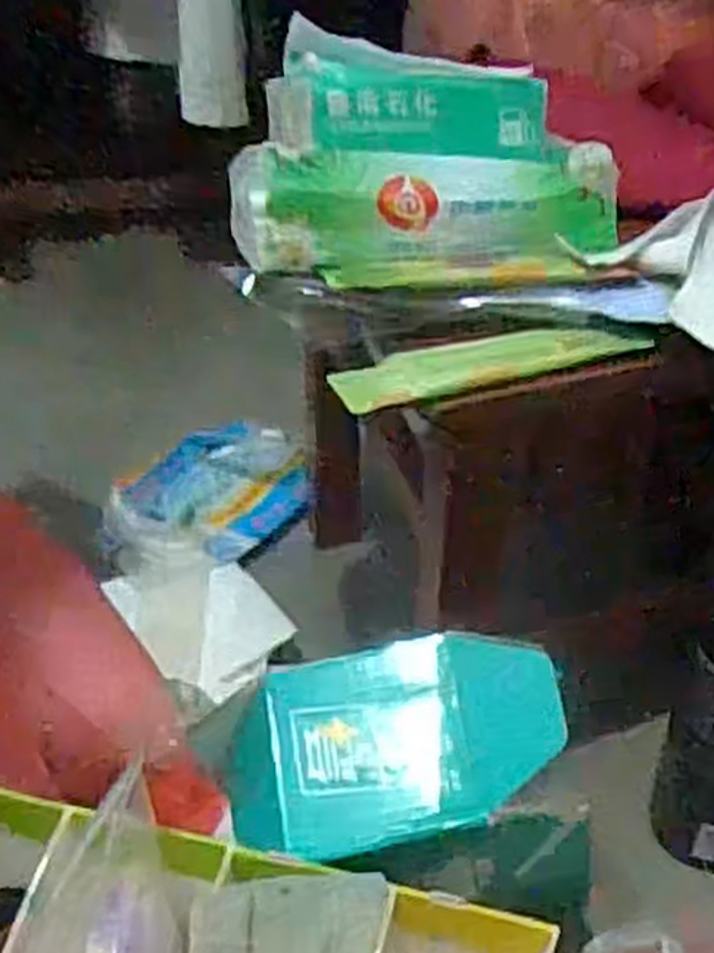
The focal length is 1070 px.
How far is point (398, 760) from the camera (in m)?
0.465
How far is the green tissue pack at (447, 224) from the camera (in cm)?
50.0
